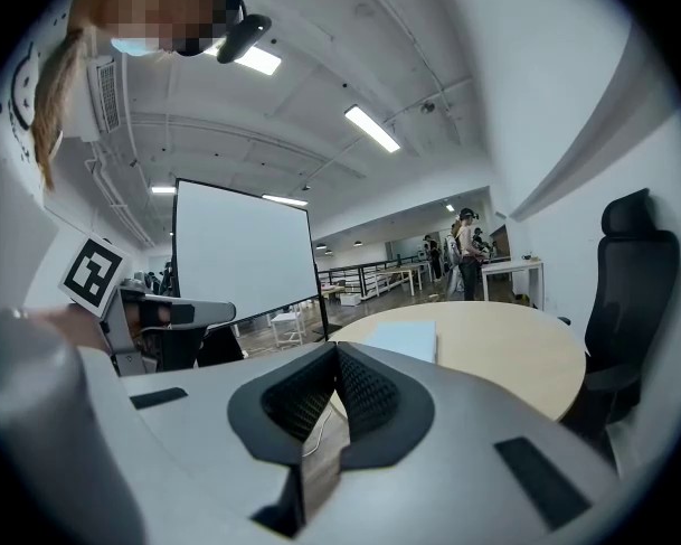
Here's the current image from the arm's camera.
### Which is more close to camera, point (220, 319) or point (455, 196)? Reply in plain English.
Of point (220, 319) and point (455, 196), the one in front from the camera's view is point (220, 319).

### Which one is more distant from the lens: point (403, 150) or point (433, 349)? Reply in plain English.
Between point (403, 150) and point (433, 349), the more distant from the lens is point (403, 150).

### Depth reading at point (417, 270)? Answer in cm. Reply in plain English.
The distance from the camera to point (417, 270) is 456cm.

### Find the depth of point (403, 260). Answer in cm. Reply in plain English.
Measured from the camera, point (403, 260) is 562cm away.

